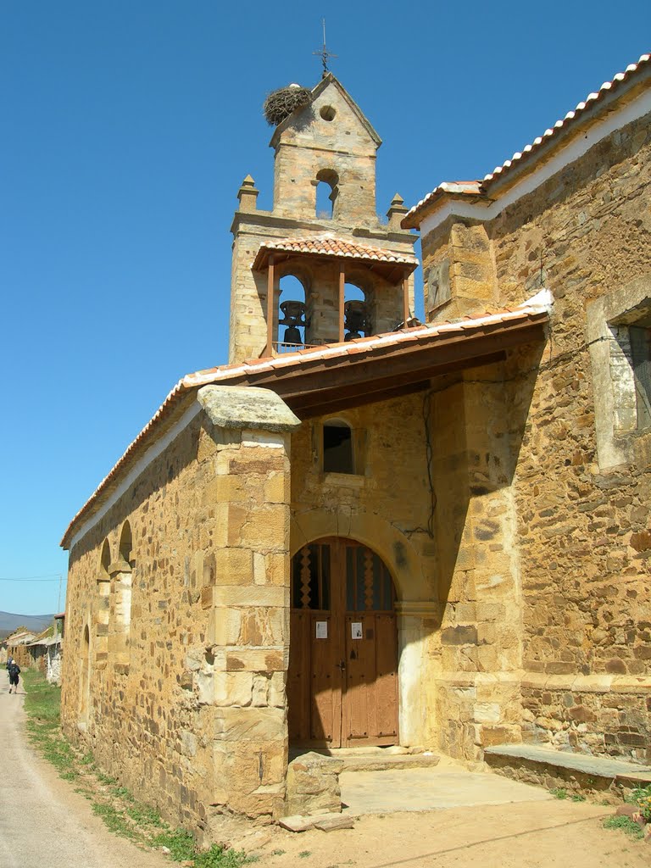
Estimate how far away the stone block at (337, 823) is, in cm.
595.7
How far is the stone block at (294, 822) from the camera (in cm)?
593.4
